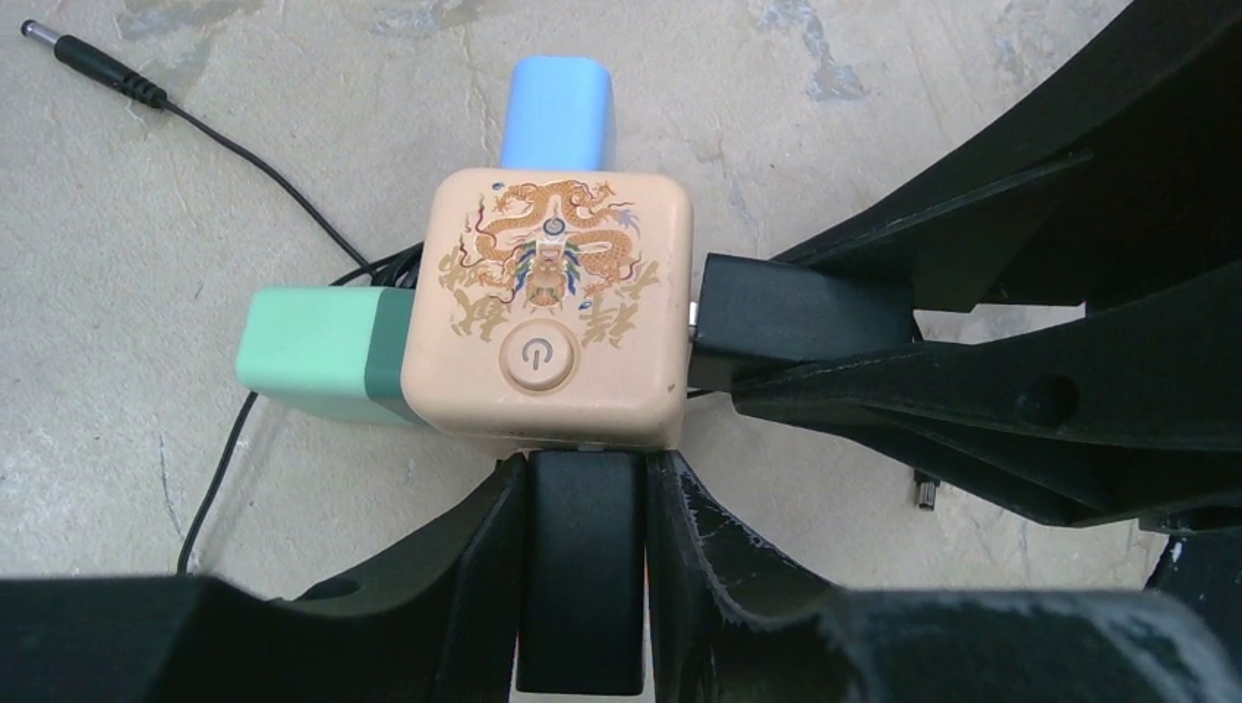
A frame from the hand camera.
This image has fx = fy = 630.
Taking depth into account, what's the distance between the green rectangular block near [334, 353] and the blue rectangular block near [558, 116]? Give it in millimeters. approximately 78 millimeters
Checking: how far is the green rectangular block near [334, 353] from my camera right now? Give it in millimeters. approximately 140 millimeters
